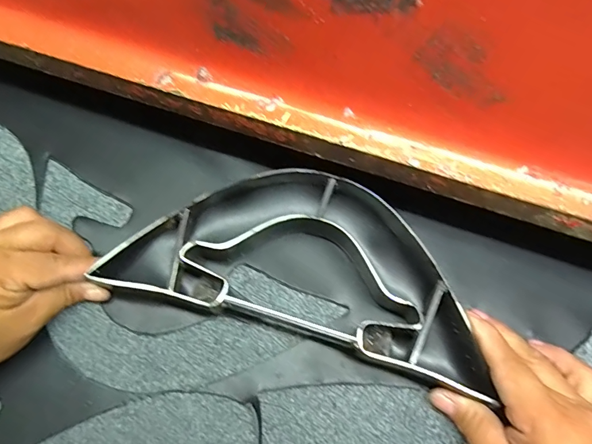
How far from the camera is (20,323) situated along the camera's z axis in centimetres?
26.8

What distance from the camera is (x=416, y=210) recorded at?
344mm

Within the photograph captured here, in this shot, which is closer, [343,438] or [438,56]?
[438,56]

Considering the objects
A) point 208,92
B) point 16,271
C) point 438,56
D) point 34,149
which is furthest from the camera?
point 34,149

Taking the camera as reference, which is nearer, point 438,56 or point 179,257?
point 438,56

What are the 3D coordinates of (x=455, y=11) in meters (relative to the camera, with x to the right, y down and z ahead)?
(0.076, -0.101, 0.202)

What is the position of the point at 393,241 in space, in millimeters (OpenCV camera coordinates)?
(76, 15, 326)

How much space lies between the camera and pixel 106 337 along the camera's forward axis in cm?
29.7

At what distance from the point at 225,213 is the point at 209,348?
0.100m

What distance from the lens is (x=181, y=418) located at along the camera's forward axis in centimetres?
27.8

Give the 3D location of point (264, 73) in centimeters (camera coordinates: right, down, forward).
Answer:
(-2.1, -10.0, 28.4)

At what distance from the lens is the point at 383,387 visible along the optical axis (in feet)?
0.947

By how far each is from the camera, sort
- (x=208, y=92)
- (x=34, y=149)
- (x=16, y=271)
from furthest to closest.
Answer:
(x=34, y=149) > (x=208, y=92) > (x=16, y=271)

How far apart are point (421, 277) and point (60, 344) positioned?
0.856 ft

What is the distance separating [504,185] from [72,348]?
1.026ft

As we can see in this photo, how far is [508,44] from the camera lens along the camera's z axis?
20.5cm

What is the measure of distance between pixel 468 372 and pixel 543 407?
0.056m

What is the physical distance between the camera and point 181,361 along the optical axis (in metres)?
0.293

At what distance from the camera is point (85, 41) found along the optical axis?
1.011 feet

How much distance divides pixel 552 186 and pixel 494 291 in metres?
0.087

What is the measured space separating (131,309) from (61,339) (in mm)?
50

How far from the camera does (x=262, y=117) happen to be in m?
0.295

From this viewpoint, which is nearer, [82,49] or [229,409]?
[229,409]
